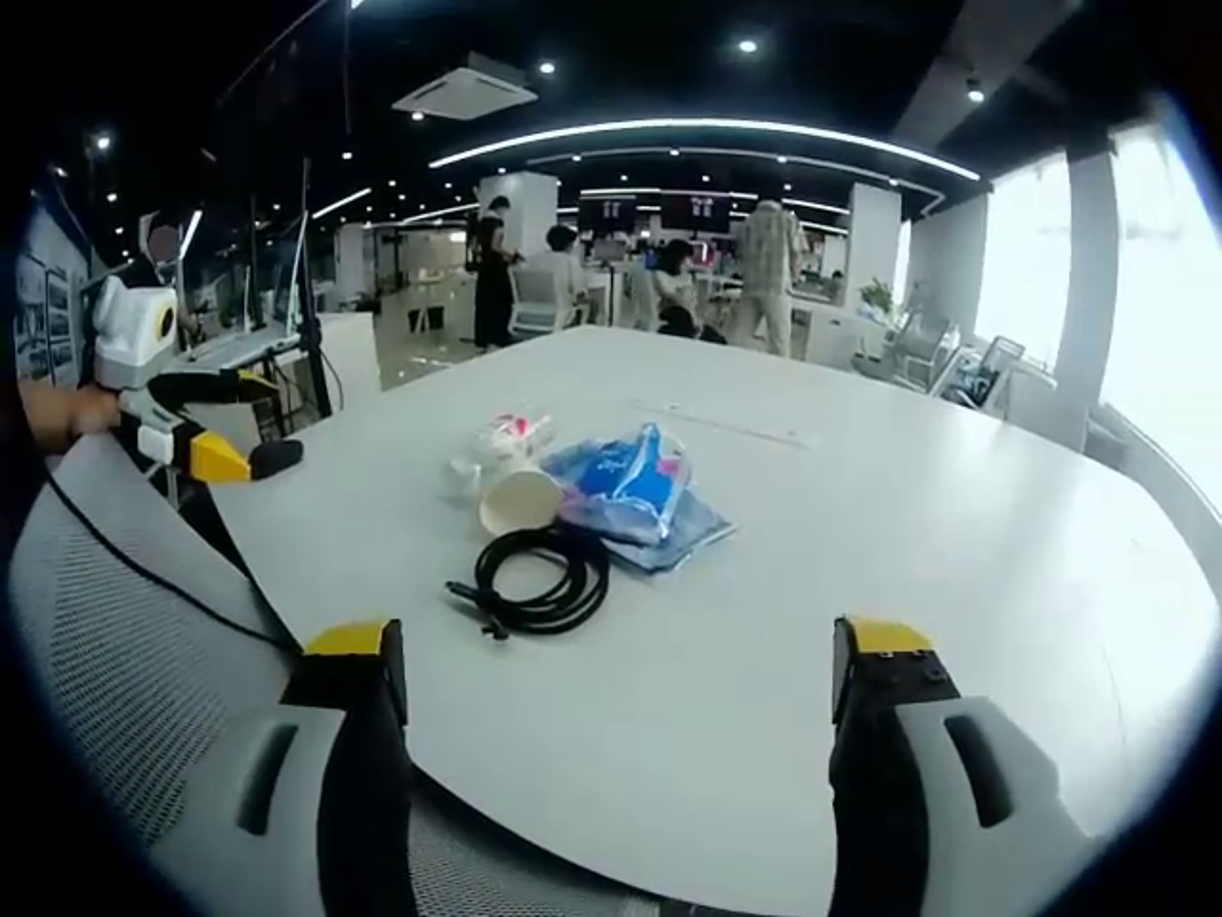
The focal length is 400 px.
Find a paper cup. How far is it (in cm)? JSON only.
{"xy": [518, 503], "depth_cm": 35.5}
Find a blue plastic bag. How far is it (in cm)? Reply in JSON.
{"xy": [631, 493], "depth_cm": 34.7}
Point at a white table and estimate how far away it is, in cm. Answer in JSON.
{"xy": [917, 497], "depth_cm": 43.5}
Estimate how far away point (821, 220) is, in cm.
468.6
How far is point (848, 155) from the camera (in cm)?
332.9
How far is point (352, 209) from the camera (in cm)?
452.8
